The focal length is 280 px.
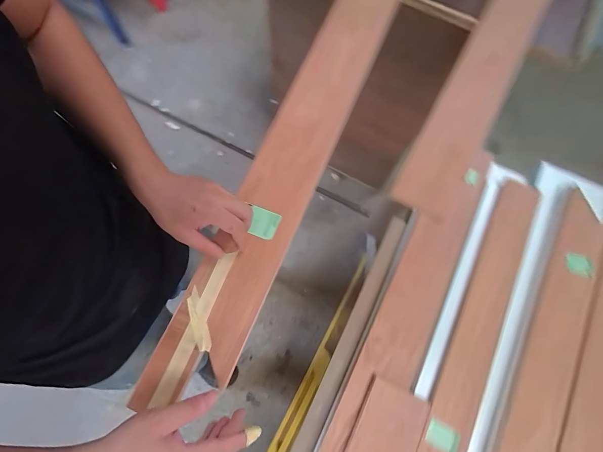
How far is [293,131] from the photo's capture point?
1.466 feet

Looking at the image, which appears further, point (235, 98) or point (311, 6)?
point (235, 98)

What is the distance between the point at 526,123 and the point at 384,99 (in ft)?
4.067

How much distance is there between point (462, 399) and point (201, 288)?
64.2cm

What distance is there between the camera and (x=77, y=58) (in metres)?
0.296

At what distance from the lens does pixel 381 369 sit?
59.0 centimetres

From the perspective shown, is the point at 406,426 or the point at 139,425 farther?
the point at 406,426

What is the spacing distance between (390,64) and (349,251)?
74.0 cm

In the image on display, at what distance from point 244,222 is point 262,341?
1.010 meters

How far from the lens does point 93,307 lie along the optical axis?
324mm

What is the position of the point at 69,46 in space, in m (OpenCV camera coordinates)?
(-0.237, -0.184, 0.291)

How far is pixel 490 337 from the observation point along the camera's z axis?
67.3 centimetres

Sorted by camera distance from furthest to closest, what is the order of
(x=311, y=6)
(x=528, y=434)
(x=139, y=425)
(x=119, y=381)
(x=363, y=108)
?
1. (x=363, y=108)
2. (x=311, y=6)
3. (x=528, y=434)
4. (x=119, y=381)
5. (x=139, y=425)

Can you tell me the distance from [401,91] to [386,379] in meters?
0.767

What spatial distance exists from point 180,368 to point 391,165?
104.2 cm

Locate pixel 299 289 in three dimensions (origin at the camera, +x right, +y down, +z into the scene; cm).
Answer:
(-1.0, 28.5, 127.5)

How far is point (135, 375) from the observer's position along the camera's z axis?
56.7 centimetres

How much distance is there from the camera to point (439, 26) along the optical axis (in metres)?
0.577

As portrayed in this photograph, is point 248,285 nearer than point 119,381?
Yes

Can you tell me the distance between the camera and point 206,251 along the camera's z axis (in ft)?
1.182

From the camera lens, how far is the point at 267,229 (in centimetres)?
39.4

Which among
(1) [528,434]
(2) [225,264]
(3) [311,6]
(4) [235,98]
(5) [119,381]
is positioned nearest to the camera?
(2) [225,264]

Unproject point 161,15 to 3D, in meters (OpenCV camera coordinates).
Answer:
(-0.863, -1.292, 1.746)
